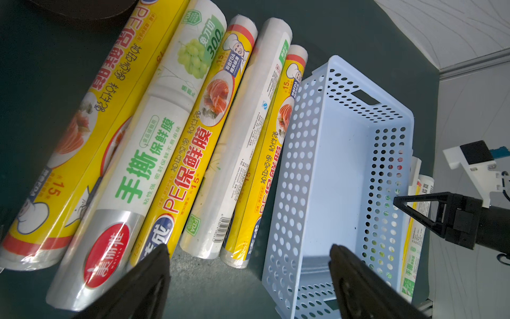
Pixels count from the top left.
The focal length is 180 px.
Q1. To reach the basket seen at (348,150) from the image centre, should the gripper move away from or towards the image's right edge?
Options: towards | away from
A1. towards

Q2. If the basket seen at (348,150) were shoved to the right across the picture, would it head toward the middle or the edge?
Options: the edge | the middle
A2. the edge

